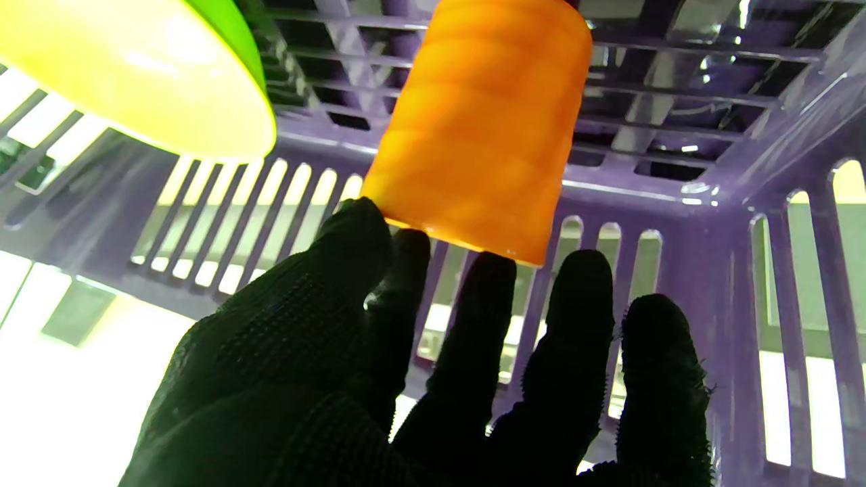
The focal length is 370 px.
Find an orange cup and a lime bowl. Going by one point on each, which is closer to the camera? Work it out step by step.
Orange cup: pixel (480, 128), depth ≈ 11.5 cm
Lime bowl: pixel (136, 75), depth ≈ 20.3 cm
Compare the depths: 11.5 < 20.3
Closer to the camera: orange cup
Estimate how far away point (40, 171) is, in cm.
23.8
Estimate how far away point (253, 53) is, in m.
0.151
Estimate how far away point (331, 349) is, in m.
0.068
